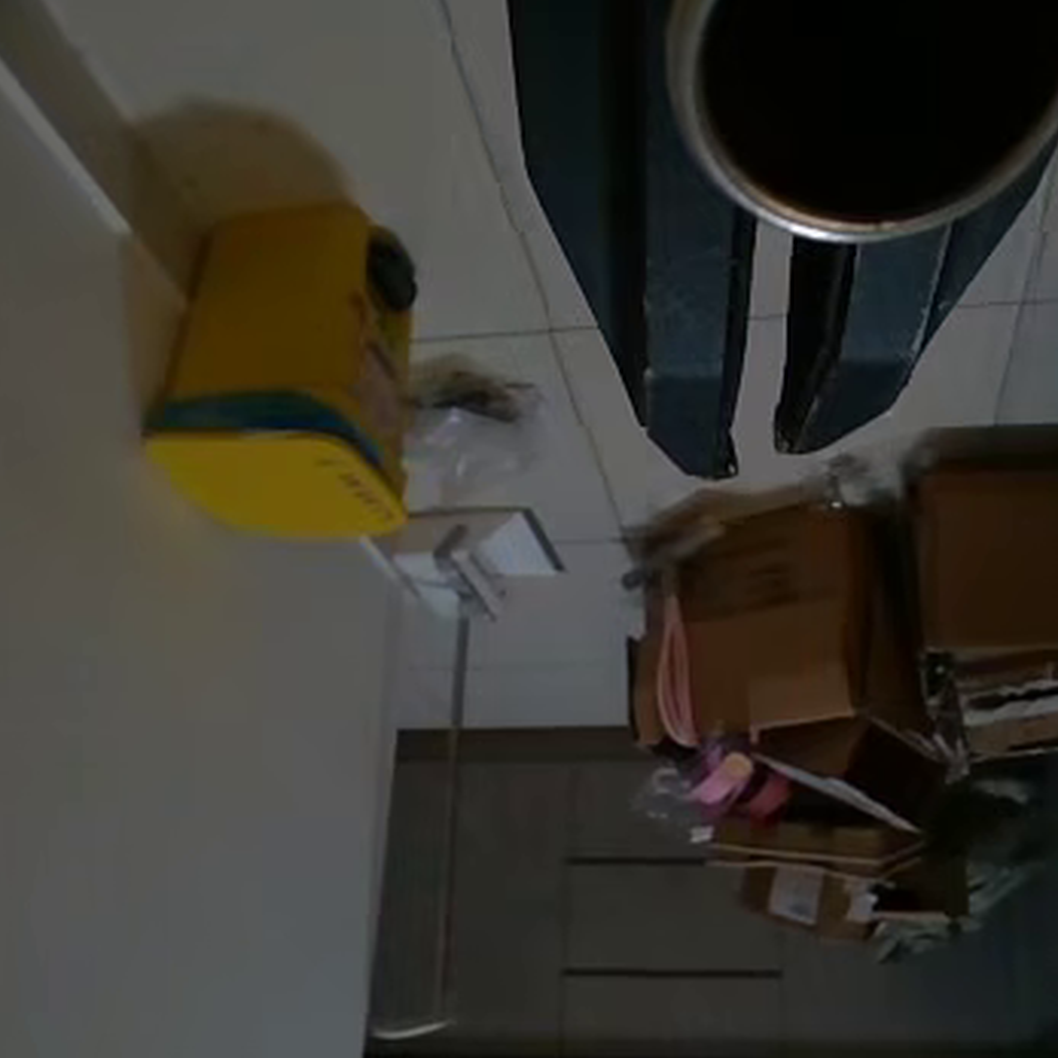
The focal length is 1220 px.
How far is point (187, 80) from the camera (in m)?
1.060
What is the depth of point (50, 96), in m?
0.994
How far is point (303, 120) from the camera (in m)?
1.097
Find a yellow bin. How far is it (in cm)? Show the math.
Pixel: (275, 428)
Edges: (175, 364), (403, 374)
Size in the image = √((403 - 175)² + (374 - 364)²) = 228 px
Actual size ≈ 21.9 cm
Distance = focal length · actual size / size in the image = 1220 · 21.9 / 228 = 117.2 cm
